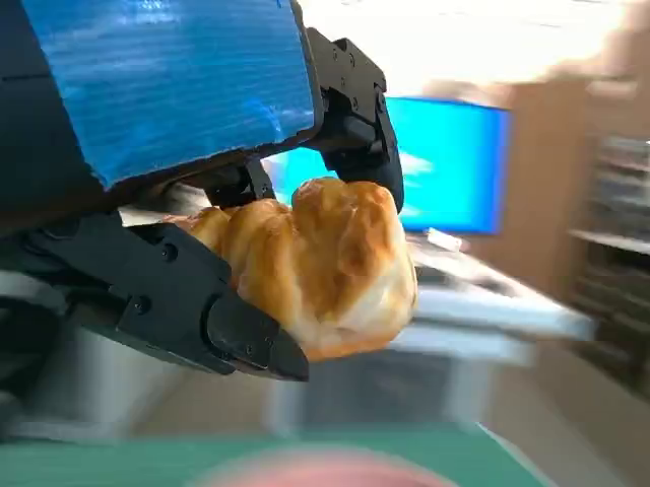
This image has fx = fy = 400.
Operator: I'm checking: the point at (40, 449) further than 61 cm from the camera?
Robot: No
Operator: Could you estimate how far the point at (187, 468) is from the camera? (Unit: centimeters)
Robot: 35.0
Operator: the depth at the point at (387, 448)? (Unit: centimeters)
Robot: 42.1
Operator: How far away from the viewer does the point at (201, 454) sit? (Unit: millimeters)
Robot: 371
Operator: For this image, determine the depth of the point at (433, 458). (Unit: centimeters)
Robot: 41.6
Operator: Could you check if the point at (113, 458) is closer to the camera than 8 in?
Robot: No
